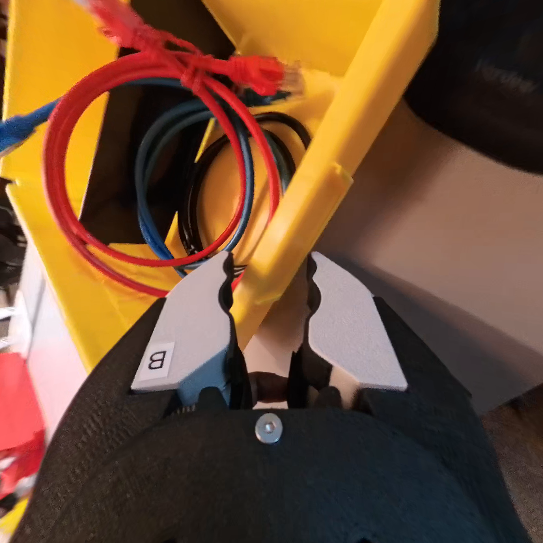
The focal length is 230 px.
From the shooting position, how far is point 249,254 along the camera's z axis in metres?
0.18

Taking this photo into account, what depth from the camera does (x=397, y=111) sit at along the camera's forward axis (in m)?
0.13

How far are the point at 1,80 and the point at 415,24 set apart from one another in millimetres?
1869

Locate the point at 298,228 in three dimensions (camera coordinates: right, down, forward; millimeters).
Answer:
(13, -20, 108)

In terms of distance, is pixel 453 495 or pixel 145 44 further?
pixel 145 44

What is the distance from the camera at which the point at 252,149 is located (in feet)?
0.59

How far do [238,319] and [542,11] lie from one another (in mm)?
178

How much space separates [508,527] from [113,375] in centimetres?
9.1

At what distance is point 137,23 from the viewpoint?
4.48 inches

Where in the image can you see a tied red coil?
[73,205]

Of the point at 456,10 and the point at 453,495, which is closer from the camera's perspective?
the point at 453,495

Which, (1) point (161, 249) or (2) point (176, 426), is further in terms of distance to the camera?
(1) point (161, 249)

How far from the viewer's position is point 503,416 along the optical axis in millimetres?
116

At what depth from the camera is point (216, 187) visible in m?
0.20

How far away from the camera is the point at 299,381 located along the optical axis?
15.9 cm

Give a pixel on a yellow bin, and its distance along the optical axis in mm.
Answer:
(311, 202), 104 mm

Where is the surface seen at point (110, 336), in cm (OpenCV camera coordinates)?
(-10.6, 4.3, 14.9)

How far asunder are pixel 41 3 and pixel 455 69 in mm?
308

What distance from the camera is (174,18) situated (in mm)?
149

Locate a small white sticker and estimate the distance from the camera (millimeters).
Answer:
[157,360], 68 millimeters
